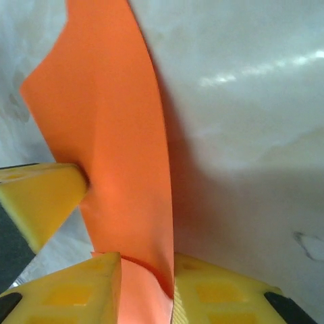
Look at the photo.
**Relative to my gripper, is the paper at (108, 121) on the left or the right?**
Hmm, left.

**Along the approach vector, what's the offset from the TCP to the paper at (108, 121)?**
Looks like 3 centimeters.

